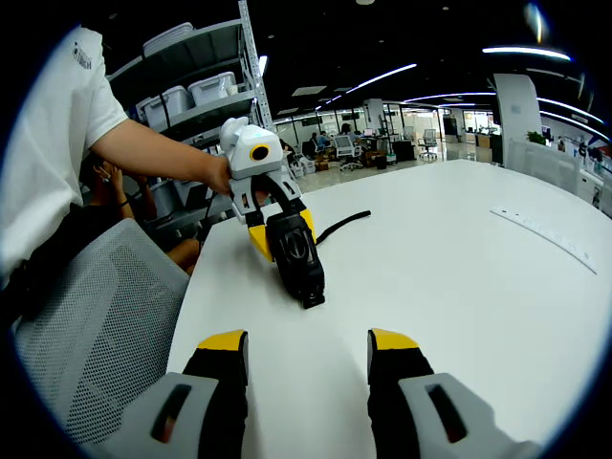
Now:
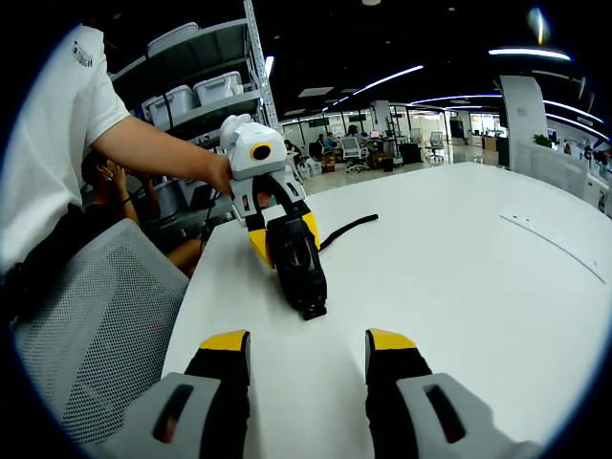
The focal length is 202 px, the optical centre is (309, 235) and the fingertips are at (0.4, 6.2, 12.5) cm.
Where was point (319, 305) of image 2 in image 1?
[318, 294]
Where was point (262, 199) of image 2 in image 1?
[260, 197]
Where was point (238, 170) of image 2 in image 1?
[237, 170]
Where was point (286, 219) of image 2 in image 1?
[285, 215]
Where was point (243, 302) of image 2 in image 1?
[243, 296]
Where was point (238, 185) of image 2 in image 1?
[237, 185]
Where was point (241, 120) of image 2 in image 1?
[240, 123]
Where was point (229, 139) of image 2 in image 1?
[229, 140]
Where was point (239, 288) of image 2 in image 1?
[239, 283]
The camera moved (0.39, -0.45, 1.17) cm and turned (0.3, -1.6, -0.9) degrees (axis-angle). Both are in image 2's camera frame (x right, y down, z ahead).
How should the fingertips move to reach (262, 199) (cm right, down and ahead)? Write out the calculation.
In image 1: (260, 197)
Lens distortion: small
With the camera's turn undone = (260, 197) rotated by (-0.3, 1.6, 0.9) degrees = (267, 198)
Disparity in x = 267 − 262 = 5 px, too small to triangulate
Depth ≈ 30.4 cm
Right of the camera ≈ -7.3 cm
Down from the camera ≈ -5.7 cm
Offset = (right, down, depth) − fingertips = (-7.3, -5.7, 30.4) − (0.4, 6.2, 12.5) = (-7.7, -11.9, 17.9) cm
If I closed now, would that point be between the fingertips? no
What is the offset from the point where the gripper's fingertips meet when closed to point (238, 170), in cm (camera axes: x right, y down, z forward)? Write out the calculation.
In image 1: (237, 170)
Lens distortion: small
With the camera's turn undone = (237, 170) rotated by (-0.3, 1.6, 0.9) degrees = (244, 171)
Disparity in x = 244 − 238 = 6 px, too small to triangulate
Depth ≈ 24.3 cm
Right of the camera ≈ -9.3 cm
Down from the camera ≈ -8.5 cm
Offset = (right, down, depth) − fingertips = (-9.3, -8.5, 24.3) − (0.4, 6.2, 12.5) = (-9.7, -14.7, 11.8) cm
If I closed now, would that point be between the fingertips? no
